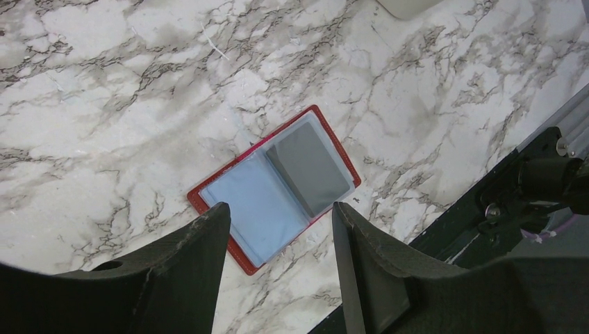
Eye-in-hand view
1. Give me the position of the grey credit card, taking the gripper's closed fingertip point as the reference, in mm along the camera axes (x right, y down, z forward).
(9, -32, 153)
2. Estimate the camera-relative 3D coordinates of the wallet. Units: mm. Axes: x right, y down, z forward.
(-16, 14, 299)
